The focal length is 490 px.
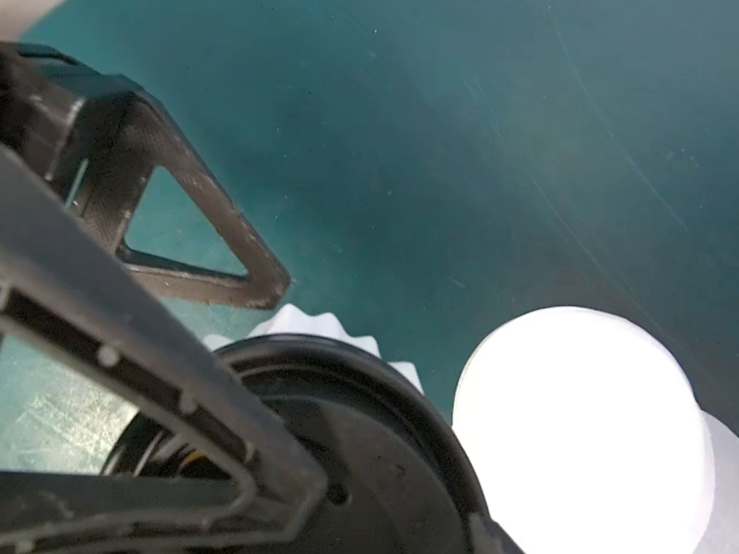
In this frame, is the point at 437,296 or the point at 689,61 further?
the point at 689,61

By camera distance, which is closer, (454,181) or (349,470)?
(349,470)

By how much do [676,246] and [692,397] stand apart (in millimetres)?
76

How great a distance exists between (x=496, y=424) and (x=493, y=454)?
1.5 cm

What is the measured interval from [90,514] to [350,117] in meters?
0.253

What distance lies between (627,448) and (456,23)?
23.9cm

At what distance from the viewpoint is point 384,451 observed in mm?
92

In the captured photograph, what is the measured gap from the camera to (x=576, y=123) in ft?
1.014

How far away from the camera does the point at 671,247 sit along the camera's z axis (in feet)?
1.013

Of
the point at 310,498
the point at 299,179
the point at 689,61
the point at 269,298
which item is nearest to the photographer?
the point at 310,498

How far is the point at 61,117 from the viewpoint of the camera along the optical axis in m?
0.103

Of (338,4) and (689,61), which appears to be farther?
(689,61)

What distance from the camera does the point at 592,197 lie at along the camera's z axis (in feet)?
1.003

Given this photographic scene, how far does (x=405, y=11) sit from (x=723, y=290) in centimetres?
22.8

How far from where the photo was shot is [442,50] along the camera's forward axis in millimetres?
303

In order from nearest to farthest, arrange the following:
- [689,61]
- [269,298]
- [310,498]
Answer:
[310,498] < [269,298] < [689,61]

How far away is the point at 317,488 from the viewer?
0.275 feet

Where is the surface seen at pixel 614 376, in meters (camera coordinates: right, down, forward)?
(0.126, 0.050, 0.292)

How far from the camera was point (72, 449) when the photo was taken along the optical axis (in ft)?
0.825

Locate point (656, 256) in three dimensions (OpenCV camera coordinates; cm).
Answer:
(15.2, -1.0, 30.7)

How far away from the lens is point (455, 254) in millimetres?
291

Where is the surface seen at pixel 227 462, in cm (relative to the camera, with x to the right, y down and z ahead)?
(-2.4, 2.9, 7.8)

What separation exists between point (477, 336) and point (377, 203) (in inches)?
3.48
